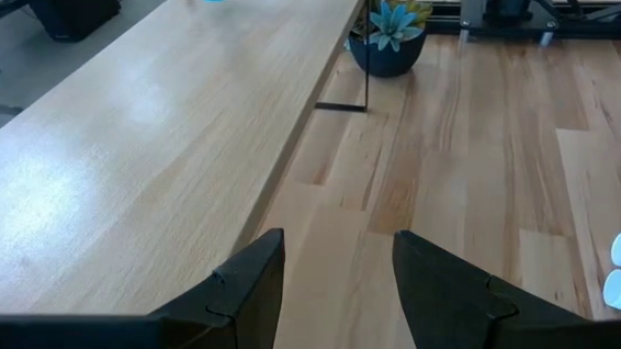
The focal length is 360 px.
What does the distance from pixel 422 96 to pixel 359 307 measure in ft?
0.942

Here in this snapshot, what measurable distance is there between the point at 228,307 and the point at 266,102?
172 mm

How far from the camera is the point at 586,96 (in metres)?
0.409

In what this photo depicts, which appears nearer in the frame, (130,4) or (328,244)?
(328,244)

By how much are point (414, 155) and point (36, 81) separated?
9.632 feet

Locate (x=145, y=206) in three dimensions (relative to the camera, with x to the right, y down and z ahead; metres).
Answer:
(-0.080, 0.016, 0.171)

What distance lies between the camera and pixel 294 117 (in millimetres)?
204

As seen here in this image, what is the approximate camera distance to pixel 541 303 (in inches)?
2.48

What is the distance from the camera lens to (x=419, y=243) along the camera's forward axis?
9.3 cm

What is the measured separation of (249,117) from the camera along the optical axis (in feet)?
0.687

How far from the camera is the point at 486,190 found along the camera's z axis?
332 mm

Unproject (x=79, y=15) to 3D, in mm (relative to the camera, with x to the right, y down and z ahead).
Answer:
(-1850, -1269, 2869)

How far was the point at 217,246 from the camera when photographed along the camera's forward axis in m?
0.149

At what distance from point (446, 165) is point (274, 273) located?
31.4 cm

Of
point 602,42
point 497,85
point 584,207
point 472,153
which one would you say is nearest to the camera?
point 584,207

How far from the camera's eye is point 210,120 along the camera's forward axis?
21.3cm

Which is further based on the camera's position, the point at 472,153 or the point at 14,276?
the point at 472,153

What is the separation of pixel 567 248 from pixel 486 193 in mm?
77

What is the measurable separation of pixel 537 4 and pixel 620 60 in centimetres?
13.5

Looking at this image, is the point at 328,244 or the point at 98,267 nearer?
the point at 98,267

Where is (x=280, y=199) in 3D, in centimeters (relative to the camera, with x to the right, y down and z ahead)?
(-3.0, 2.5, 35.6)

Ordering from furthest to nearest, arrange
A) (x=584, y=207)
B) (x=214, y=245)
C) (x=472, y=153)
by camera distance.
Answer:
1. (x=472, y=153)
2. (x=584, y=207)
3. (x=214, y=245)

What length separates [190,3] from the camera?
13.89 inches
